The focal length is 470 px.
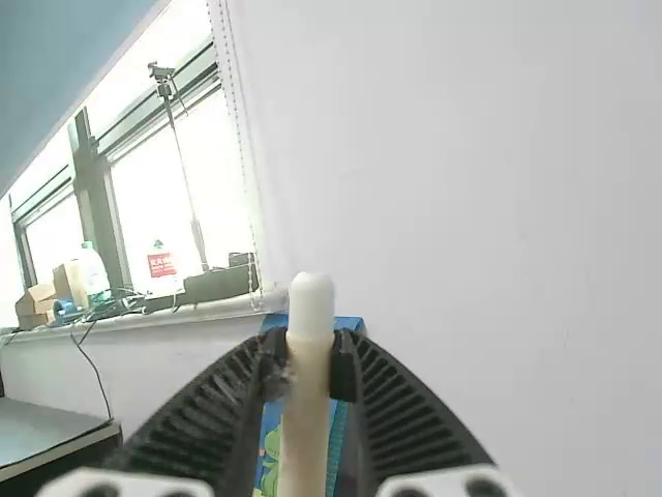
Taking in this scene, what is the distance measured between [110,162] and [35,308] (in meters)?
0.615

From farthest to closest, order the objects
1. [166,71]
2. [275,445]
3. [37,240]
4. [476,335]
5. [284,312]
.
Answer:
[37,240], [166,71], [284,312], [275,445], [476,335]

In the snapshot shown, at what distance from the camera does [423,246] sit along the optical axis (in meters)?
0.546

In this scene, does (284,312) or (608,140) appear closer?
(608,140)

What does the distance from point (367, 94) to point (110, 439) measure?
1.167 meters

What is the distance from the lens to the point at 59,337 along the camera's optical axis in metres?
1.475

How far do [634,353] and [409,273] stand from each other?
240 millimetres

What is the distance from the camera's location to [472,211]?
500 mm

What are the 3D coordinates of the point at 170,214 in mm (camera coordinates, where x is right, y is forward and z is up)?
(-422, 1155, 85)

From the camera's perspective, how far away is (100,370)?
1286 millimetres

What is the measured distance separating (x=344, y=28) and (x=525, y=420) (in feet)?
1.631

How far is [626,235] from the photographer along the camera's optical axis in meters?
0.408

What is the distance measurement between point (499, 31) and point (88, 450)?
1319 millimetres

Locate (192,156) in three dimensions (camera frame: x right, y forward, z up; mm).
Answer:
(-329, 1038, 205)

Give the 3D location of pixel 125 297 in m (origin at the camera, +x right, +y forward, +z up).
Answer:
(-0.601, 1.307, -0.135)

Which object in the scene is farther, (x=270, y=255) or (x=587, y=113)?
(x=270, y=255)

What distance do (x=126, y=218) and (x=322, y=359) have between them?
142.9 centimetres

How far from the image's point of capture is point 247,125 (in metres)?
0.729

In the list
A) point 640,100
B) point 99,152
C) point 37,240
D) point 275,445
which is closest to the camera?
point 640,100

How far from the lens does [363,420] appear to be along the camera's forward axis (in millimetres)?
93

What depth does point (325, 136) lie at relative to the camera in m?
0.626

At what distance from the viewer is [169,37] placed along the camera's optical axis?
3.439 feet

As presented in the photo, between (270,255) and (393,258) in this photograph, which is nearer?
(393,258)
